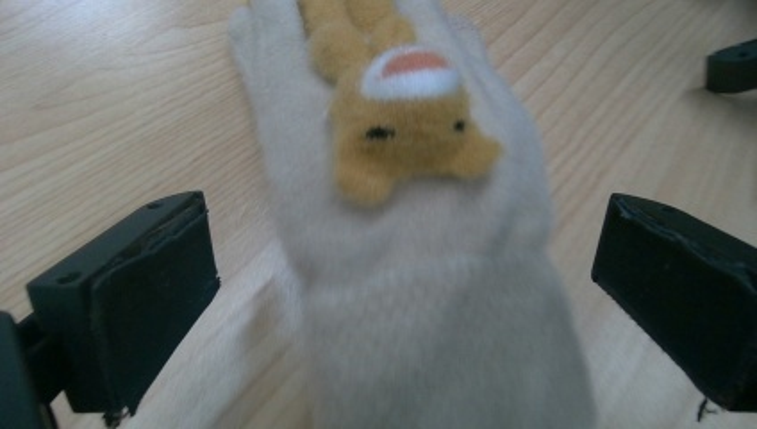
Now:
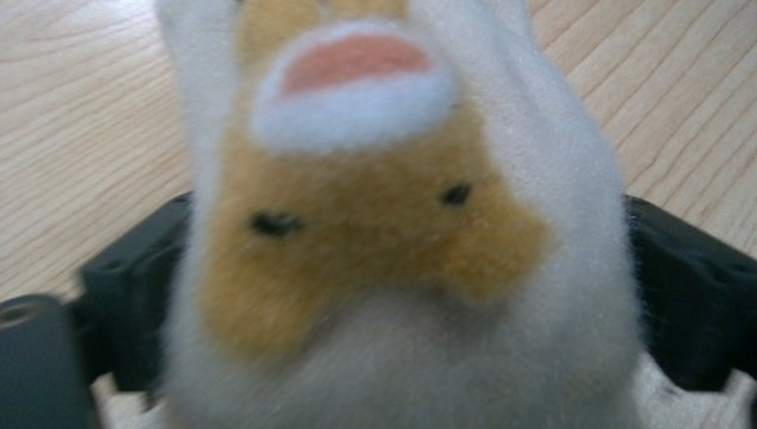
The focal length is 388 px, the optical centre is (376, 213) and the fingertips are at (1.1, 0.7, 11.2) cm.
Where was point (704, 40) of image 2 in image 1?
[598, 66]
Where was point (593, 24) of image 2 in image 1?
[528, 53]
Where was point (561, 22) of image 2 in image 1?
[506, 51]
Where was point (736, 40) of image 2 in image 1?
[618, 67]
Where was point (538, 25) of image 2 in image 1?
[491, 53]
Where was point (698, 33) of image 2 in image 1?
[595, 62]
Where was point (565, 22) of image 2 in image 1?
[509, 51]
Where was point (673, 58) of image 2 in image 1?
[579, 77]
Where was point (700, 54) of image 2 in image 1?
[596, 75]
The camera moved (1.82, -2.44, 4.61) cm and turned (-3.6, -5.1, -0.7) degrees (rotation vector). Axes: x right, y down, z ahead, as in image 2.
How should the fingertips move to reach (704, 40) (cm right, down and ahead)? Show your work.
In image 1: (598, 66)
Lens distortion: small
Without the rotation = (598, 66) rotated by (3.6, 5.1, 0.7) degrees = (656, 31)
Shift in x = 656 - 704 = -48 px
Pixels from centre = 656 - 376 = 280 px
Depth = (focal length * move right - pixels from centre * move ahead) / shift = (388 * 1.82 - 280 * 4.61) / (-48) = (706.16 - 1290.8) / (-48) = -584.64 / (-48) = 12.2 cm
Right of the camera = (x - centre x) * depth / focal length = (704 - 376) * 12.2 / 388 = 10.3 cm
Down from the camera = (y - centre y) * depth / focal length = (40 - 213) * 12.2 / 388 = -5.4 cm
From the fingertips = (right, down, depth) - fingertips = (10.3, -5.4, 12.2) - (1.1, 0.7, 11.2) = (9.2, -6.1, 1.0) cm
Would the fingertips close on that exact spot? no
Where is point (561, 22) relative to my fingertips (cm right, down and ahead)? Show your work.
In image 1: (506, 51)
Lens distortion: small
Without the rotation = (506, 51) rotated by (3.6, 5.1, 0.7) degrees = (553, 17)
Shift in x = 553 - 561 = -8 px, too small to triangulate
Estimated depth: about 12.3 cm
Right of the camera = (x - centre x) * depth / focal length = (561 - 376) * 12.3 / 388 = 5.9 cm
Down from the camera = (y - centre y) * depth / focal length = (22 - 213) * 12.3 / 388 = -6.1 cm
From the fingertips = (right, down, depth) - fingertips = (5.9, -6.1, 12.3) - (1.1, 0.7, 11.2) = (4.8, -6.8, 1.1) cm
Would the fingertips close on that exact spot? no
